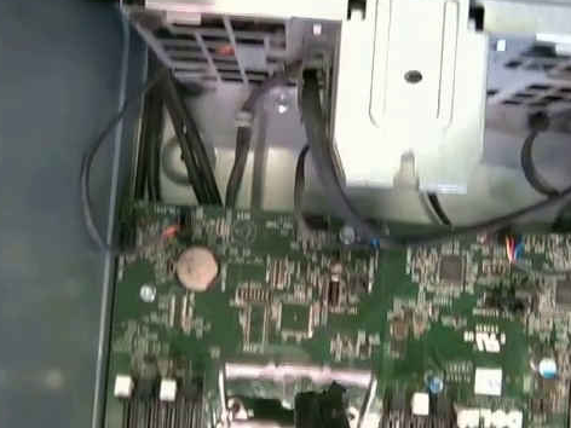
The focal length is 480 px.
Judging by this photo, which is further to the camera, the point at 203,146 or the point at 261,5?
the point at 203,146

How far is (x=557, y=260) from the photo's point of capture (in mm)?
234

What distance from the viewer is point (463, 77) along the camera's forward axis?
15.3 centimetres

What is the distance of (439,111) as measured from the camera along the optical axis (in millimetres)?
153

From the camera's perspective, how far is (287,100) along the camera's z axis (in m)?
0.248

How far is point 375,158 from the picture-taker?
0.153m

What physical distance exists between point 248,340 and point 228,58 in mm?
132

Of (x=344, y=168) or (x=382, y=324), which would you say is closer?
(x=344, y=168)

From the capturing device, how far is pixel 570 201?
23.6 centimetres

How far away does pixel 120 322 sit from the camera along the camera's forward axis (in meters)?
0.235

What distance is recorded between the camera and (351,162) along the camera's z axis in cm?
15.3

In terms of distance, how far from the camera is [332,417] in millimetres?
131

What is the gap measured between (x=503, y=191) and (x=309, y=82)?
13.4 centimetres

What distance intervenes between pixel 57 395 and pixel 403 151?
161 millimetres

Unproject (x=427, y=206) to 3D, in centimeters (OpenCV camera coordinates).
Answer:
(7.4, -0.4, 24.8)

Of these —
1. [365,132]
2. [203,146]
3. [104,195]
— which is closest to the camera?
[365,132]

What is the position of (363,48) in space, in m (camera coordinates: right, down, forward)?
(0.025, -0.053, 0.154)

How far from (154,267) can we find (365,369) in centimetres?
11.5

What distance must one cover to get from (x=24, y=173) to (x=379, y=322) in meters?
0.166

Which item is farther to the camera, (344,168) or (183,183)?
(183,183)

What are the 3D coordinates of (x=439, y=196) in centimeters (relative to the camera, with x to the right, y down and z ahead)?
(8.0, -0.9, 24.7)

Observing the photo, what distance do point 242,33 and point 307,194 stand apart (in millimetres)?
95

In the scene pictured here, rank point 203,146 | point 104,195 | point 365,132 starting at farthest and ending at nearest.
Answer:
point 203,146 > point 104,195 > point 365,132
